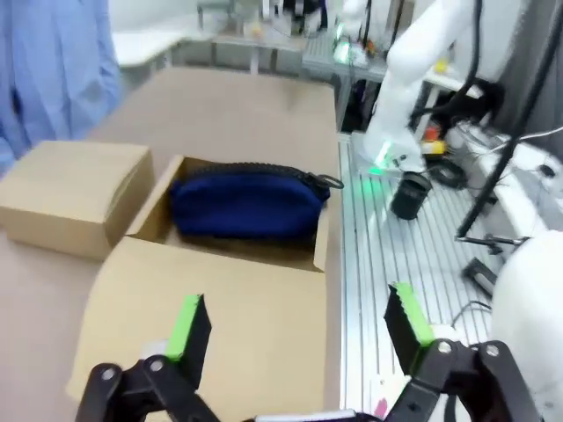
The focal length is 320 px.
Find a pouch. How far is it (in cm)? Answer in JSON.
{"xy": [247, 202], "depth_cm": 42.5}
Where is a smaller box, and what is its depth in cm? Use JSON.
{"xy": [75, 199], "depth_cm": 37.4}
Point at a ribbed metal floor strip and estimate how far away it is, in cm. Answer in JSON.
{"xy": [386, 256], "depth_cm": 68.3}
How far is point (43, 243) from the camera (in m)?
0.398
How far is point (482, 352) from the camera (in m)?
0.084
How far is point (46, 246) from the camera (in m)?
0.404
